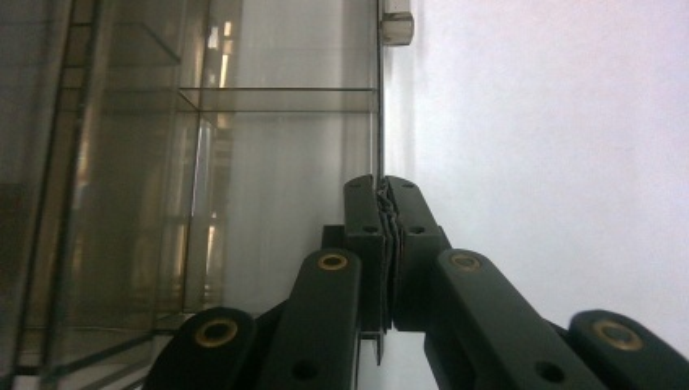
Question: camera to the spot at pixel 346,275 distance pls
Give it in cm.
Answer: 6.6

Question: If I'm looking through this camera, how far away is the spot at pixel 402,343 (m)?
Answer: 0.117

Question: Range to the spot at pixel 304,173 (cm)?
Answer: 12.9

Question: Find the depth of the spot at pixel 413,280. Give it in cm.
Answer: 7.6

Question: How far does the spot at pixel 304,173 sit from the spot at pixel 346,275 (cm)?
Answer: 6.9

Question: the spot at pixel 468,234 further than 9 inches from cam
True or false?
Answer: false

